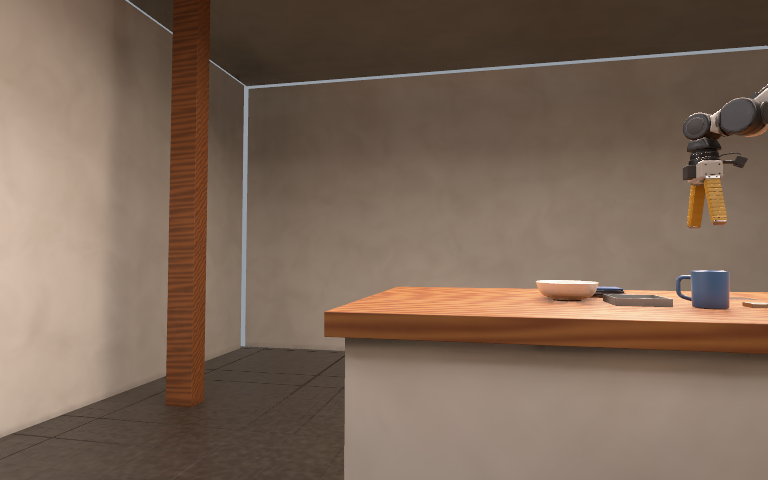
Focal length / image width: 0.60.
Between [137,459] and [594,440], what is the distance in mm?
2291

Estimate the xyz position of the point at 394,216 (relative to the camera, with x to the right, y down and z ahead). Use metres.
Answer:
(0.114, -0.255, 5.111)

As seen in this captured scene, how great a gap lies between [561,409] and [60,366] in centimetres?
322.8

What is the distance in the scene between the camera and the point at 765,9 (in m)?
3.830

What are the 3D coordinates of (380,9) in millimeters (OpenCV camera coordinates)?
(-29, -1881, 3845)

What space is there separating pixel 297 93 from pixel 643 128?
3.670 meters

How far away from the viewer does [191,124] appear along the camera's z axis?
329.1 centimetres

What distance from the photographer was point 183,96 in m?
3.312

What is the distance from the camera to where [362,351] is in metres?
1.139

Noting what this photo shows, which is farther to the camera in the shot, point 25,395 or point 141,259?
point 141,259

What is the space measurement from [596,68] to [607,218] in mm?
1517

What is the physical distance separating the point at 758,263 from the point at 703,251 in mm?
469

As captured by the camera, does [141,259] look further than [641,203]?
No

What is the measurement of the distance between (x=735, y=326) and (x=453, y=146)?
13.874 feet

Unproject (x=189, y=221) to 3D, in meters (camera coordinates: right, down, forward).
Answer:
(-1.349, -0.128, 3.266)

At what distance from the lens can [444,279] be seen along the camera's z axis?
16.327 ft

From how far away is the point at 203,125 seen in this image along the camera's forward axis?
11.054 ft

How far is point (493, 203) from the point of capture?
4.901m

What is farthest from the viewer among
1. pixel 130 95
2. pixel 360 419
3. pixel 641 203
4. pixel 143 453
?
pixel 641 203

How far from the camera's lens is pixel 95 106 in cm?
333.8

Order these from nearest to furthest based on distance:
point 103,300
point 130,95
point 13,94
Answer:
point 13,94
point 103,300
point 130,95

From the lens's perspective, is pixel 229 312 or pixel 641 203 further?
pixel 229 312

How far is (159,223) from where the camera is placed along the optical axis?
3.993m
